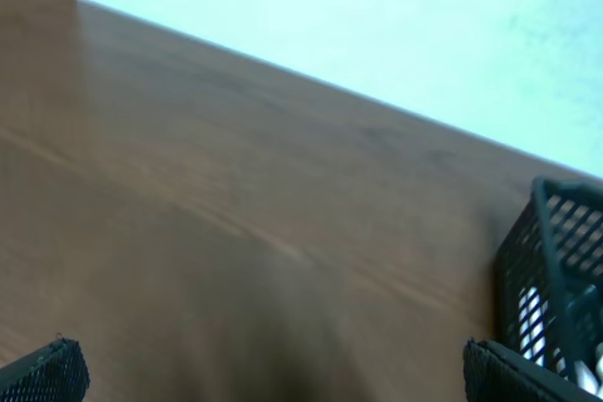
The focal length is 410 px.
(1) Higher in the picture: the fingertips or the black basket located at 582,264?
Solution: The black basket located at 582,264 is higher in the picture.
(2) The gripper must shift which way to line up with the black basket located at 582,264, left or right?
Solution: The answer is right.
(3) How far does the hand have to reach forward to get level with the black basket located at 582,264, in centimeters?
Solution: The black basket located at 582,264 is 25.0 centimeters ahead.
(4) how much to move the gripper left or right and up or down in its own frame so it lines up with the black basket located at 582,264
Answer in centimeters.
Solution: The gripper should go 29.1 centimeters right and 13.2 centimeters down.
